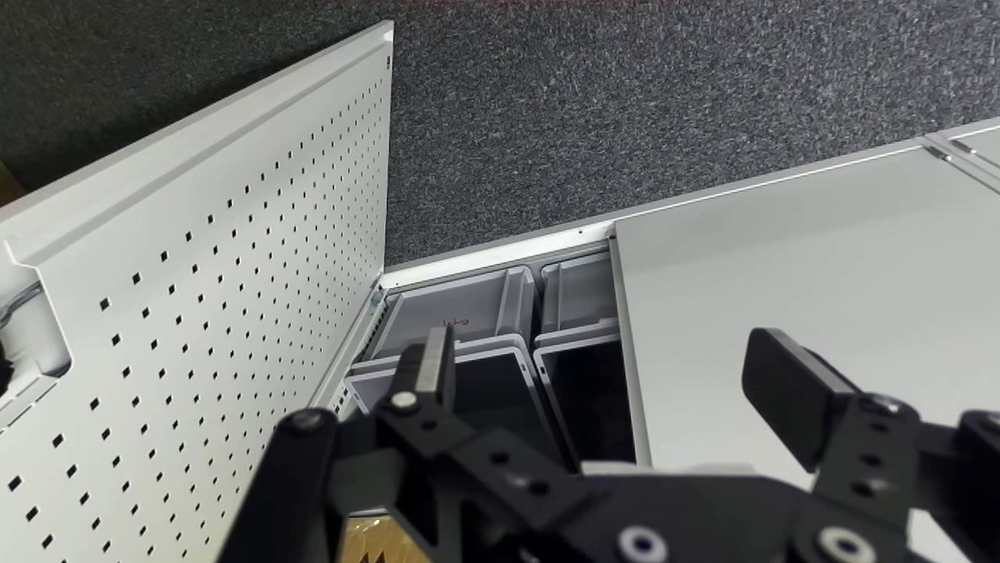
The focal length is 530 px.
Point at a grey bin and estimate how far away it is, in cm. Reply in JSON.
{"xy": [484, 303], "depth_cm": 122.7}
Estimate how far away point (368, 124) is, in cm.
103.9
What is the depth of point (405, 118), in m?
1.226
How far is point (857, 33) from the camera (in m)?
1.021
